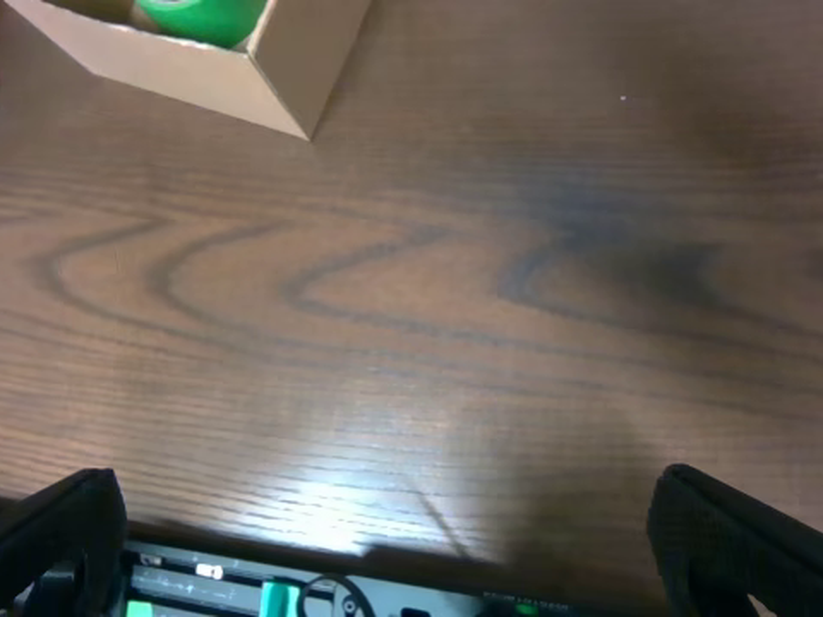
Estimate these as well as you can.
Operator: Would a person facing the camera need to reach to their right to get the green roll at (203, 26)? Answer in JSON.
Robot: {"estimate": "yes"}
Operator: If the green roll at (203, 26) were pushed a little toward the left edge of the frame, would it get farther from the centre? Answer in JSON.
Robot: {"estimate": "yes"}
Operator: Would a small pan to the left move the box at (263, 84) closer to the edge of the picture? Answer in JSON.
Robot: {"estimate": "no"}
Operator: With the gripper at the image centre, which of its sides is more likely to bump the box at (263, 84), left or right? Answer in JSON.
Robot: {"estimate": "left"}
